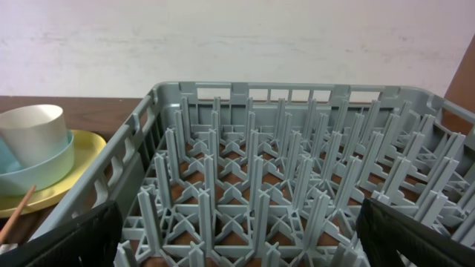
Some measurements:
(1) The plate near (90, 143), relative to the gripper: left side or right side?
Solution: left
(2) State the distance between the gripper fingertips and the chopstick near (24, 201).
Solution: 30.6 cm
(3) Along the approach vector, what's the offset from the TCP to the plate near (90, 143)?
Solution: 29.8 cm
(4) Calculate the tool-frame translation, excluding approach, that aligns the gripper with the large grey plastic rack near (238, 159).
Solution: 0.3 cm to the right, 12.2 cm down
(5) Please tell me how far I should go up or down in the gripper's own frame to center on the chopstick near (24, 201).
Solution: 11.5 cm down
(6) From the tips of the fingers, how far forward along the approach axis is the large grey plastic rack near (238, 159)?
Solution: 25.2 cm
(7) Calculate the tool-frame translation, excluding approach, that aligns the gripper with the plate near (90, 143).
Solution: 25.6 cm to the left, 12.0 cm down
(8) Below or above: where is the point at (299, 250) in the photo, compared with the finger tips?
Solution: below
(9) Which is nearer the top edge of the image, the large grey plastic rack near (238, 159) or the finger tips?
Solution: the large grey plastic rack near (238, 159)
